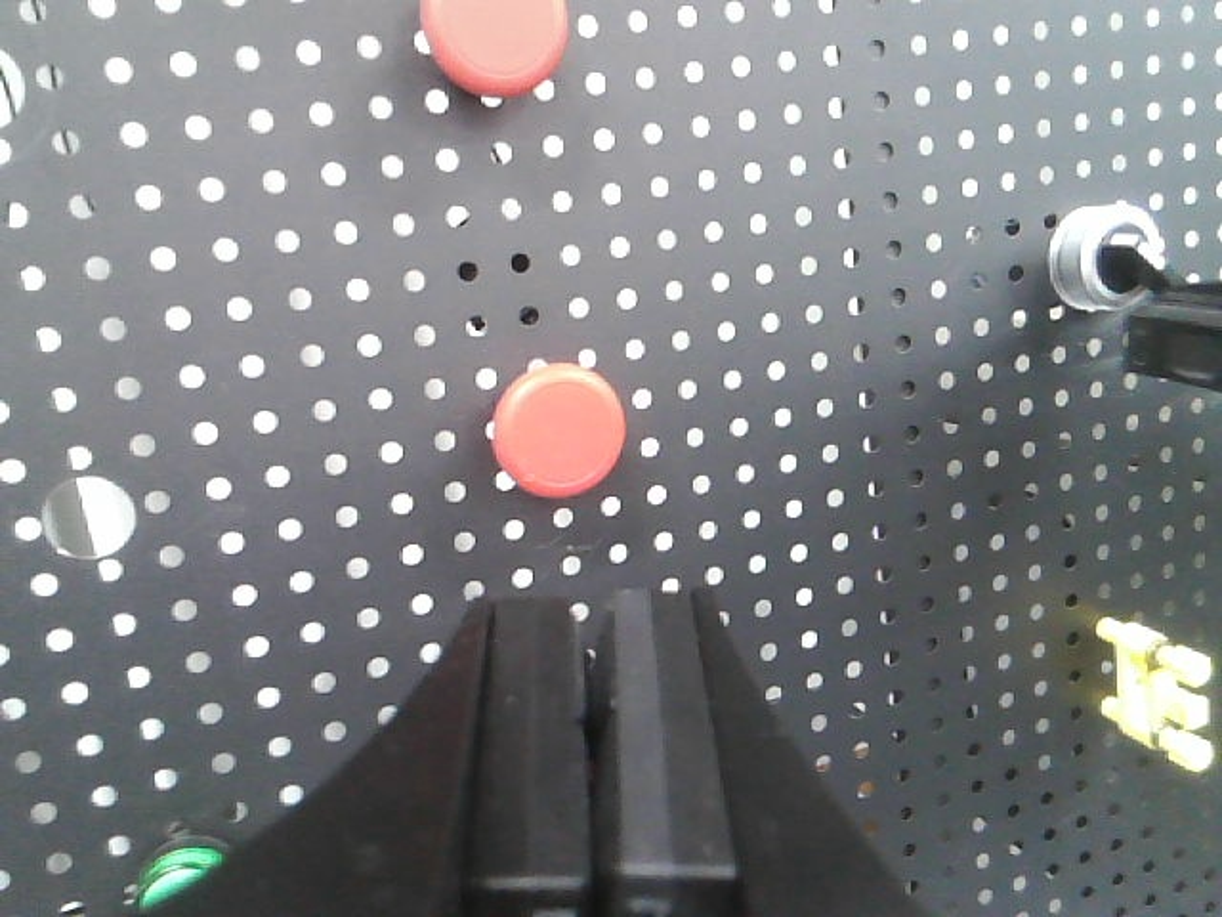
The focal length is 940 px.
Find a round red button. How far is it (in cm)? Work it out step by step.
Location: (562, 428)
Edge pixels: (513, 476), (606, 383)
Span in pixels = sqrt((606 - 513)^2 + (476 - 383)^2) = 132 px
Actual span: about 3.8 cm
Distance from the camera = focal length * actual span / span in pixels = 940 * 3.8 / 132 = 27.1 cm
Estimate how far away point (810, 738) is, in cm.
33.5
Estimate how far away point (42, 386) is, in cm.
24.9
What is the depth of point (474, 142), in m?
0.270
